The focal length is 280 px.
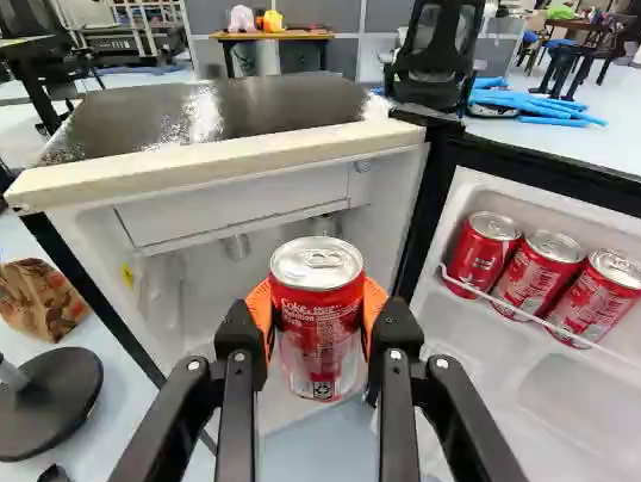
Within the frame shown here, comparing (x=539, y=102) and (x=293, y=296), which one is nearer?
(x=293, y=296)

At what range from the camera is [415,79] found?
179.7 centimetres

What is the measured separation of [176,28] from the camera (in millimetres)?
4562

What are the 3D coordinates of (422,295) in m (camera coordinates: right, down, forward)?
(0.149, 0.080, 0.417)

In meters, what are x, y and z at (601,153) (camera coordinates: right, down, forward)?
(2.260, -0.704, 2.279)

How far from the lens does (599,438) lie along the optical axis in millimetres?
353

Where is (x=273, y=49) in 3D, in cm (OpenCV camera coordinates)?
(-46.9, -191.3, 284.4)

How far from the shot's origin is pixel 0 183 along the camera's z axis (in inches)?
61.23

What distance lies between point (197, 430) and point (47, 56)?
3.112 m

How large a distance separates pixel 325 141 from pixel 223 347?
0.819 feet

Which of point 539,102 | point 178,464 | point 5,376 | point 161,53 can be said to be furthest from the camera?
point 161,53

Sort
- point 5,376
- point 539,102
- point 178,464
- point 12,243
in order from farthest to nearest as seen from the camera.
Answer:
point 539,102 → point 12,243 → point 5,376 → point 178,464

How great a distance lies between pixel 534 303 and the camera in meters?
0.317

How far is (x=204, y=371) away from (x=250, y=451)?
0.044 m

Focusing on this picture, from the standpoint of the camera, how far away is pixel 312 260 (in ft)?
0.574

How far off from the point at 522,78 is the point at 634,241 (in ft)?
17.436

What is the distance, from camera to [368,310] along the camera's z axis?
0.160 metres

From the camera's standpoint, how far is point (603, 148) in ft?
7.712

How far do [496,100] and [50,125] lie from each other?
3744 millimetres

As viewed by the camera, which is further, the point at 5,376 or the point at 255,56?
the point at 255,56

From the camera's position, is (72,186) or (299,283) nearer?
(299,283)

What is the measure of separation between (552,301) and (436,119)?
244 mm

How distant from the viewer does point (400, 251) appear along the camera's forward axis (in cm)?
48.1
